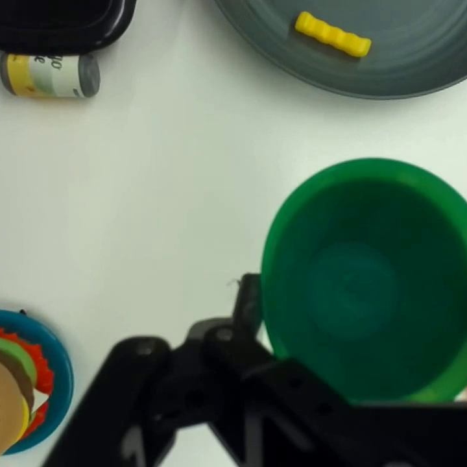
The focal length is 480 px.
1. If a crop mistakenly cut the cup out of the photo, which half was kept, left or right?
left
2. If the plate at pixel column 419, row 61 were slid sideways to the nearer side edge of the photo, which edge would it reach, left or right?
right
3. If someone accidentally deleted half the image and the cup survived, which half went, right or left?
left
